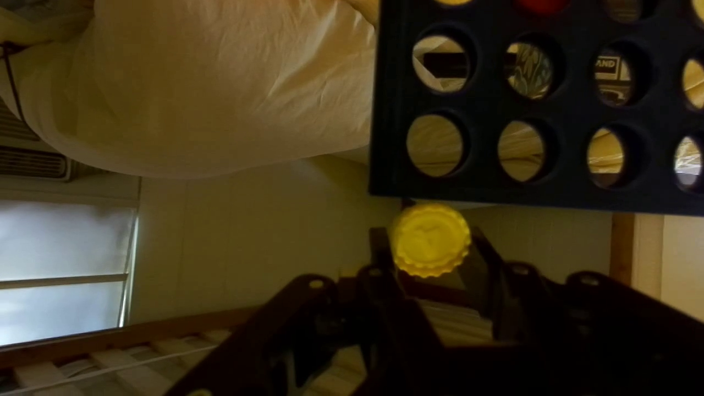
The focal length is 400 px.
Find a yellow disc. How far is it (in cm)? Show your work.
Pixel: (431, 237)
Opposite edges: (391, 240), (470, 240)
Size in pixels = 470 - 391 = 79 px
Actual size ≈ 3.0 cm
Depth = focal length × actual size / size in pixels = 400 × 3.0 / 79 = 15.2 cm
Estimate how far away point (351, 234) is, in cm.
181.5
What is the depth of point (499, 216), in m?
1.897
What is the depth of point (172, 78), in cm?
37.6
